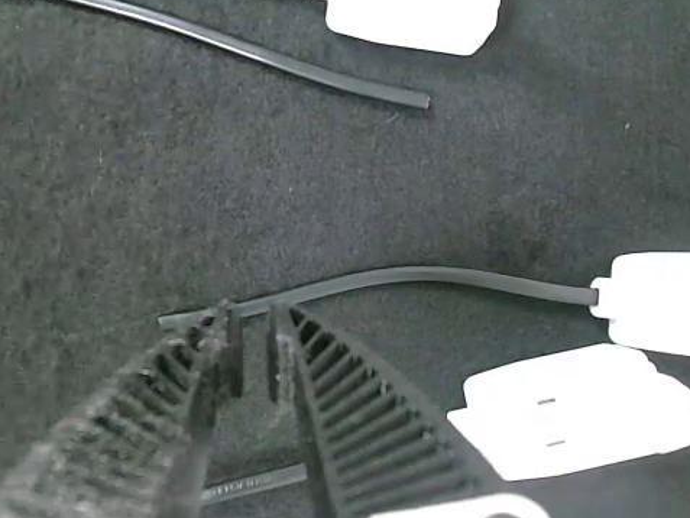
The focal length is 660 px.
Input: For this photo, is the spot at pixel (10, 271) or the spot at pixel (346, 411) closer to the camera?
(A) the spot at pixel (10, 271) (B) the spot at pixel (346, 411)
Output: (B) the spot at pixel (346, 411)
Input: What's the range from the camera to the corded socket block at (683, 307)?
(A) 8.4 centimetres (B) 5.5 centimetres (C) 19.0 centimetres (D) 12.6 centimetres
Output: (C) 19.0 centimetres
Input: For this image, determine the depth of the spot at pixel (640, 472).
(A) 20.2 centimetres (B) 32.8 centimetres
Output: (A) 20.2 centimetres
